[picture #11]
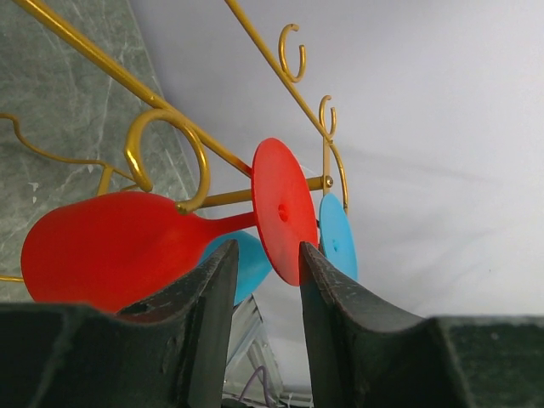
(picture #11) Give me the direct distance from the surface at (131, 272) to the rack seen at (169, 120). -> About 10.6 centimeters apart.
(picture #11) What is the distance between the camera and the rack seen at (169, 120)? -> The rack seen at (169, 120) sits about 10.9 centimeters away.
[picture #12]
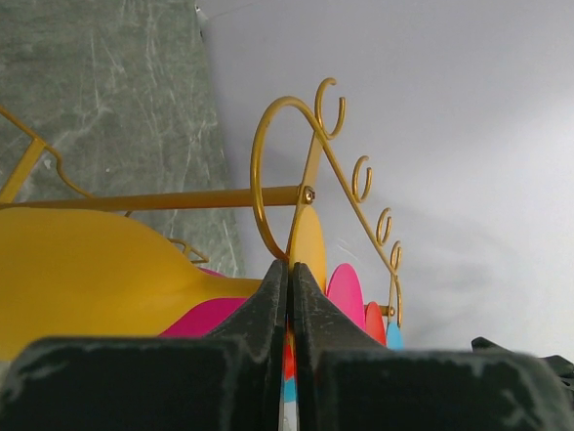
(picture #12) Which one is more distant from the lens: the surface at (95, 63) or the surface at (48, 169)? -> the surface at (95, 63)
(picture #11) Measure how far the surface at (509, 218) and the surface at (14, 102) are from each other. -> I get 67.7 centimeters.
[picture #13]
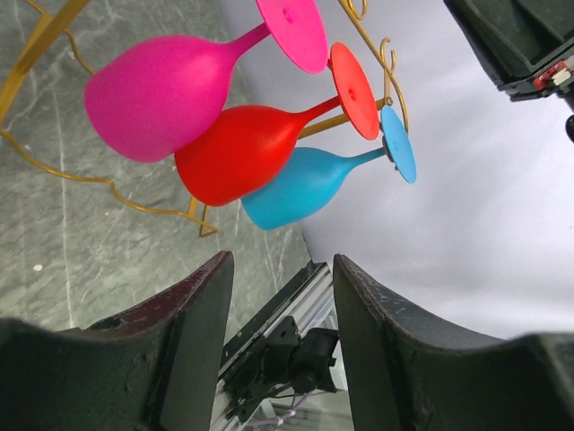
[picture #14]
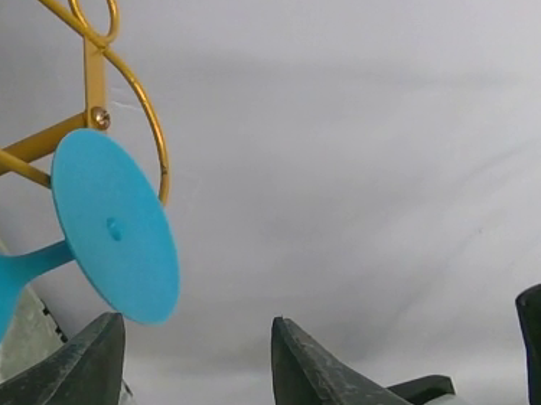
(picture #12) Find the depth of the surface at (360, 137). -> The depth is 65.7 centimeters.
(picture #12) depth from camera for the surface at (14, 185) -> 33.5 centimeters, roughly.
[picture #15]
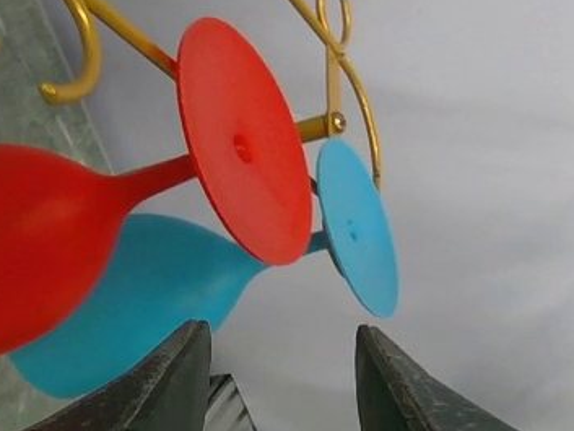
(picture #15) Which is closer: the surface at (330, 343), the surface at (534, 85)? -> the surface at (534, 85)
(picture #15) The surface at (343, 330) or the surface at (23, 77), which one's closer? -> The surface at (23, 77), I think.
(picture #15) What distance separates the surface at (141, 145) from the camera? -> 68.0 centimeters or so.
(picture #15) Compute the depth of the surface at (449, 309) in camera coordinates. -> 62.3 centimeters, roughly.
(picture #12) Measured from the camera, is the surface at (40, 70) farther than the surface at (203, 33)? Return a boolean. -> false
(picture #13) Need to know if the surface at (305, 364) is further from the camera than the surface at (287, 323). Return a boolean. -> false
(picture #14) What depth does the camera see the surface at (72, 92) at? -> About 55.8 centimeters from the camera.
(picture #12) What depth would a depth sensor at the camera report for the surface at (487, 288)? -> About 63.9 centimeters.
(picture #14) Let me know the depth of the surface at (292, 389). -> Around 11.2 centimeters.
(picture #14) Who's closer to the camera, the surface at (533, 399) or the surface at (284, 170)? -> The surface at (533, 399), by the look of it.
